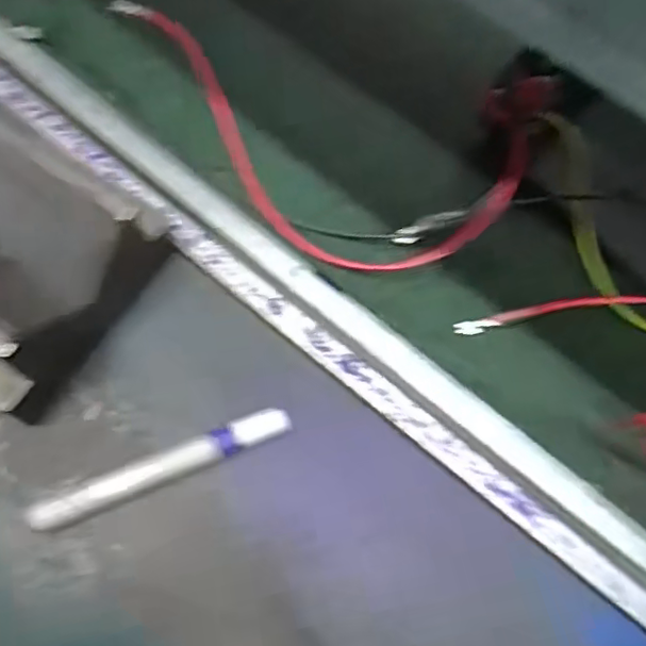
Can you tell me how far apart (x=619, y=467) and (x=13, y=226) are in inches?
14.56

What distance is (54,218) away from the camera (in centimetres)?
34.5

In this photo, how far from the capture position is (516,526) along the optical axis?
36.4cm

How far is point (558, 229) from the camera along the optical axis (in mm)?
421

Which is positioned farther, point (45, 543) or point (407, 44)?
point (407, 44)

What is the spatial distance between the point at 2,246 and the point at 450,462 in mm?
278

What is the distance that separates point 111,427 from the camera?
0.37m

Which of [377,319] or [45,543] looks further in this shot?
[377,319]

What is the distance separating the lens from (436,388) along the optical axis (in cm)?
38.9

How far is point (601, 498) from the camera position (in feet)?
1.22

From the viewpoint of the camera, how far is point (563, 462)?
0.38m

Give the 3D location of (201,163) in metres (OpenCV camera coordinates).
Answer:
(-0.081, -0.107, 0.436)

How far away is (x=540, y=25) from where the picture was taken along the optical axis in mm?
176

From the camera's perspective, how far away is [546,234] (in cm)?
42.1

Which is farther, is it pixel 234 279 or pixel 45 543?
pixel 234 279

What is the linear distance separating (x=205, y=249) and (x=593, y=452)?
0.27 metres

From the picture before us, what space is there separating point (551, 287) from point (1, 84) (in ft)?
1.30

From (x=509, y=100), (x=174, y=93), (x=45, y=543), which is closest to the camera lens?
(x=45, y=543)

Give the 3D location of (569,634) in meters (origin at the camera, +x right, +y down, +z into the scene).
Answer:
(0.132, 0.166, 0.348)

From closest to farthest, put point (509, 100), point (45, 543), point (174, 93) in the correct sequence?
point (45, 543) < point (509, 100) < point (174, 93)

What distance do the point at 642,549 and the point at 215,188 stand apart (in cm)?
33.4

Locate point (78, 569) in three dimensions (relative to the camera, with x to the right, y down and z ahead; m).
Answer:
(-0.131, 0.132, 0.348)
